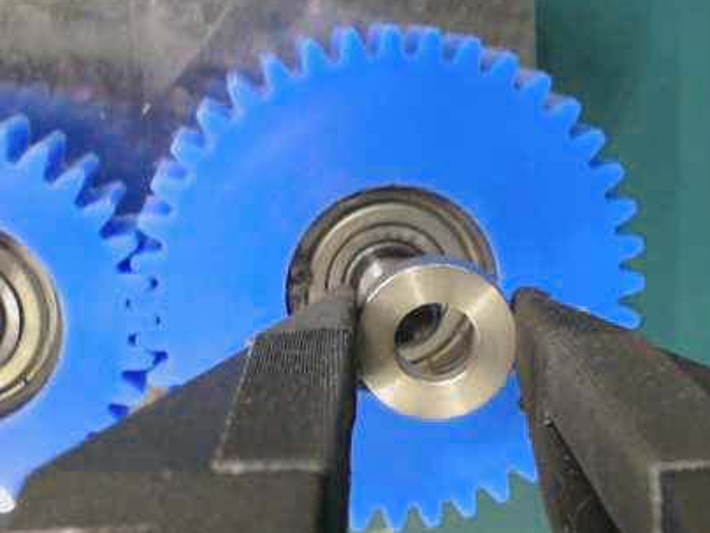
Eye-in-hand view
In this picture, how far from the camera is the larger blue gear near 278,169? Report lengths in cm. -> The larger blue gear near 278,169 sits about 17.6 centimetres away.
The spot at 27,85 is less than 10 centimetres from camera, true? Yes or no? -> No.
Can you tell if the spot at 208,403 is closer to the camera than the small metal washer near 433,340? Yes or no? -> Yes.
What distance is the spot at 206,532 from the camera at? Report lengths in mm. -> That's 82 millimetres.
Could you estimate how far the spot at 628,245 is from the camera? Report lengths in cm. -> 18.4 centimetres, roughly.
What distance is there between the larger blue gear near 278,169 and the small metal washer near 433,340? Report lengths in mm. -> Roughly 35 millimetres in a straight line.
